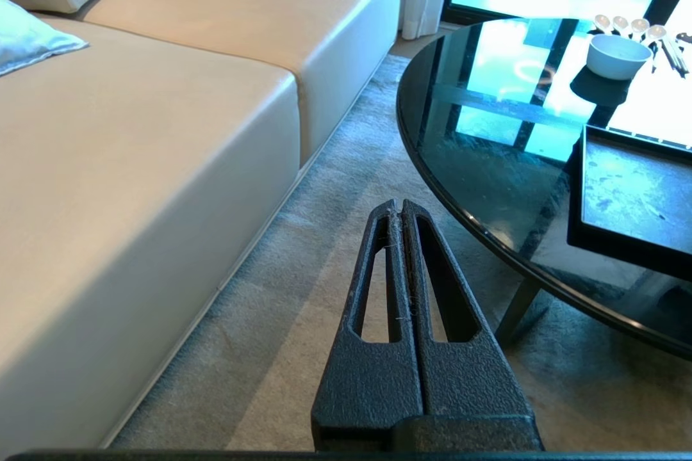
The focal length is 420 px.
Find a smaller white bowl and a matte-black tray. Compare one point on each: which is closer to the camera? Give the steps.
Smaller white bowl: pixel (617, 55), depth ≈ 85.3 cm
Matte-black tray: pixel (658, 215), depth ≈ 54.3 cm
Comparison: 54.3 < 85.3
Closer to the camera: matte-black tray
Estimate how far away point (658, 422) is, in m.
0.800
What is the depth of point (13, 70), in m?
0.716
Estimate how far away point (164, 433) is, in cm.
73.9
